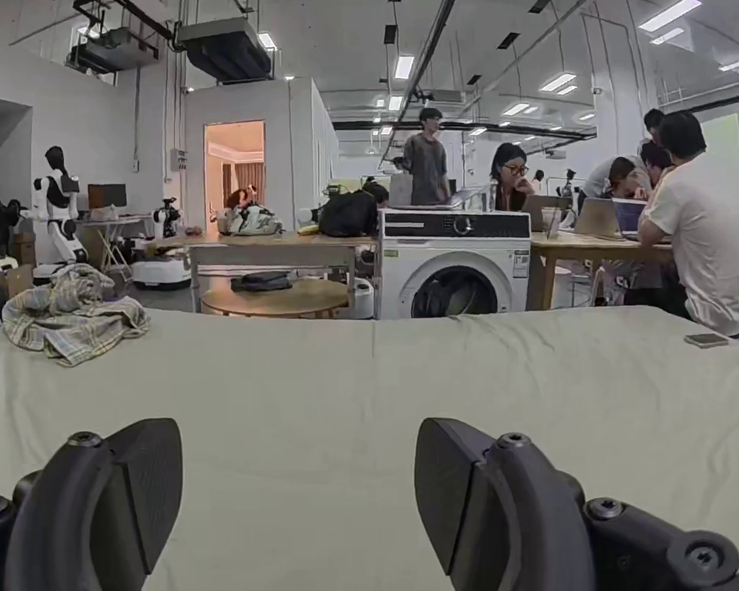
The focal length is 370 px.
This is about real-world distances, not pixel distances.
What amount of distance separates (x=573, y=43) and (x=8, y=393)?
8.479 meters

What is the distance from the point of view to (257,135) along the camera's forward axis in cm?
592.4

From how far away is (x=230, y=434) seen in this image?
1.459 ft

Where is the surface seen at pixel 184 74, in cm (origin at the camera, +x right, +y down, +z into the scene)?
(-310.7, -387.1, 513.4)

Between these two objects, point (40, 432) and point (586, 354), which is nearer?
point (40, 432)

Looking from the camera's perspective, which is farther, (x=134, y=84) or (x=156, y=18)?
(x=134, y=84)

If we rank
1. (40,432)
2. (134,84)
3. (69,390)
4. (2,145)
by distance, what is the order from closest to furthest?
1. (40,432)
2. (69,390)
3. (2,145)
4. (134,84)

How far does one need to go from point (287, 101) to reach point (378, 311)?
547.1cm

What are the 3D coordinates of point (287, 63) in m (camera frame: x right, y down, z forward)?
(-1.647, -5.181, 7.077)

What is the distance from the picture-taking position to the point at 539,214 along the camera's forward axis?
4.781 ft

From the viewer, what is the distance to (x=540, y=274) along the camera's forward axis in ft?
4.790

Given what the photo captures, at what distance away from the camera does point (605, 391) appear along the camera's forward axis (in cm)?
56.1

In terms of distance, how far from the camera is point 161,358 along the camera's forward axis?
64.2 centimetres

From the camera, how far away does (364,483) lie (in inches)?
15.05

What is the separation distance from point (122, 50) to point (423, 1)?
5781 mm

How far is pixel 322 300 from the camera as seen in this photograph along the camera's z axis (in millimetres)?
1716

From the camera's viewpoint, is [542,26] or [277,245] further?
[542,26]

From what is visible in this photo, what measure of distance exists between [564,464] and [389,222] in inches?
41.91

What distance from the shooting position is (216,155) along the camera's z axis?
20.022ft

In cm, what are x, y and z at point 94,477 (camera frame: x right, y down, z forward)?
(-6.4, 4.8, 6.8)

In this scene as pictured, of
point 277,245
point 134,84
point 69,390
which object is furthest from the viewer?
point 134,84

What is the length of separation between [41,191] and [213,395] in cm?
346.9

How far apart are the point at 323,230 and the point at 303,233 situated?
3.56 inches
